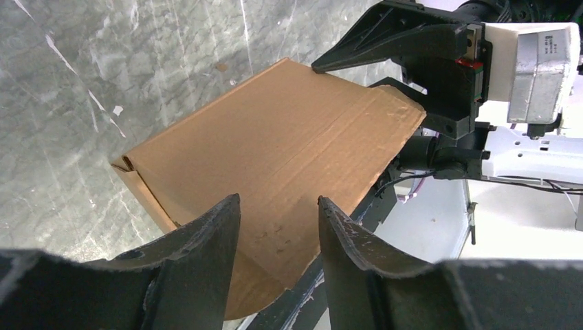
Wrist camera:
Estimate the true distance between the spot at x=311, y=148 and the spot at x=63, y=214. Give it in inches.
7.3 inches
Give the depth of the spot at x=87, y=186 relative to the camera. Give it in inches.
8.8 inches
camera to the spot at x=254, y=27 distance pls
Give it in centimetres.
31.7 centimetres
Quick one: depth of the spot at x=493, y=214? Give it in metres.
1.022 metres
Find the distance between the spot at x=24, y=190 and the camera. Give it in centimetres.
19.8 centimetres
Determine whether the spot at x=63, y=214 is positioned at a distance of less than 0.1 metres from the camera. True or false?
false
